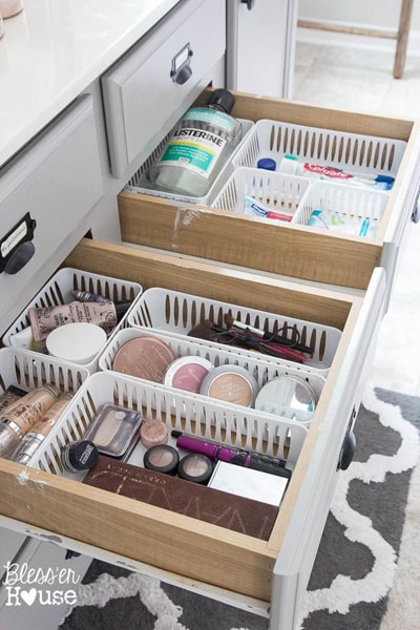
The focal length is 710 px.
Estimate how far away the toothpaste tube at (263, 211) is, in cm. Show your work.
Opposite edges: (243, 204), (292, 219)
Real span ~ 8.5 cm
Span in pixels = sqrt((292 - 243)**2 + (219 - 204)**2) = 51 px
Distance from the camera = focal length * real span / span in pixels = 710 * 8.5 / 51 = 118.3 cm
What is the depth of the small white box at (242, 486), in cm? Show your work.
Opposite edges: (212, 473), (284, 493)
Real span ~ 8.7 cm
Span in pixels = sqrt((284 - 212)**2 + (493 - 473)**2) = 75 px
Distance from the camera = focal length * real span / span in pixels = 710 * 8.7 / 75 = 82.4 cm
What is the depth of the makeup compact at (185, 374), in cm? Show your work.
Opposite edges: (168, 367), (205, 377)
Real span ~ 5.0 cm
Span in pixels = sqrt((205 - 168)**2 + (377 - 367)**2) = 38 px
Distance from the camera = focal length * real span / span in pixels = 710 * 5.0 / 38 = 93.4 cm
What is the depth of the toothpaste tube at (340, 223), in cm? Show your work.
Opposite edges: (308, 218), (372, 230)
Real span ~ 10.8 cm
Span in pixels = sqrt((372 - 308)**2 + (230 - 218)**2) = 65 px
Distance from the camera = focal length * real span / span in pixels = 710 * 10.8 / 65 = 118.0 cm
